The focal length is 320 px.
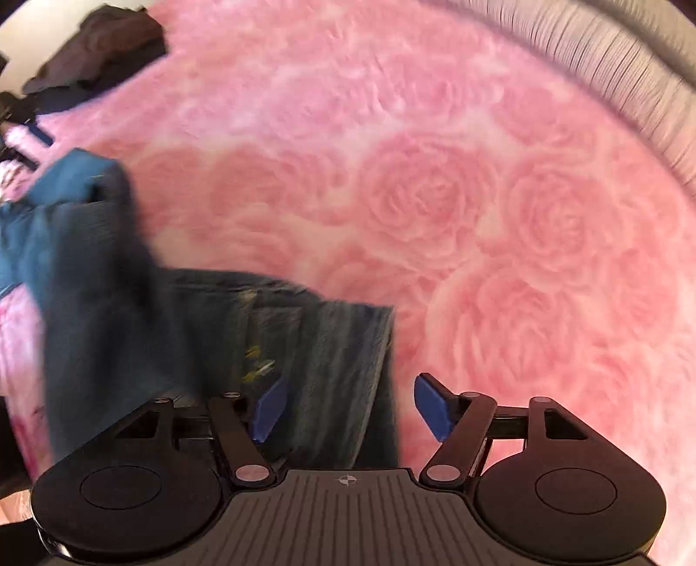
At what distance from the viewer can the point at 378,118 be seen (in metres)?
0.251

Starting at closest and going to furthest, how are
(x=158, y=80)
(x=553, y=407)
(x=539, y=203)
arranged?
(x=553, y=407), (x=539, y=203), (x=158, y=80)

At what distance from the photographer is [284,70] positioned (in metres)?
0.293

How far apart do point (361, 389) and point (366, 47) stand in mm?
371

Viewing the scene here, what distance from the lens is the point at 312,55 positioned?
296mm

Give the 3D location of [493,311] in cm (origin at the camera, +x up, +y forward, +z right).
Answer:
(-0.4, 19.3, 9.7)

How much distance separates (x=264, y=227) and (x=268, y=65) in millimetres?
237

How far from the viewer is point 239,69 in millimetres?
307

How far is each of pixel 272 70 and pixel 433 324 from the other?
1.082 feet

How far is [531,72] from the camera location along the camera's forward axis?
0.884 feet

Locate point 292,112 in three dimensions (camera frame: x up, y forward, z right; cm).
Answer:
(18.2, 26.7, -4.7)

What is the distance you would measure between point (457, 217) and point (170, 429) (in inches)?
8.46

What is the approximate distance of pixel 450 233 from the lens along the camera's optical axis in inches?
8.38

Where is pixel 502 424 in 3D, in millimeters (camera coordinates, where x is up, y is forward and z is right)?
(-34, 79, 45)

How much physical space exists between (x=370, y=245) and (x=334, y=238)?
0.026 metres

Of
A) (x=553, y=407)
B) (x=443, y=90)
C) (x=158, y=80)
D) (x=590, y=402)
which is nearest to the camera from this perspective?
(x=553, y=407)

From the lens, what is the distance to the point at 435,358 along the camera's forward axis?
0.188m

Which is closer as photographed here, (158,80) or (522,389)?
(522,389)

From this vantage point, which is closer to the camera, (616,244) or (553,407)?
(553,407)

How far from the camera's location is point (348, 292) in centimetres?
20.8

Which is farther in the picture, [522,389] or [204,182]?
[204,182]

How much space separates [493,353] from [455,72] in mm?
300

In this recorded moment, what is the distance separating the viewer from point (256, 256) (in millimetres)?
229
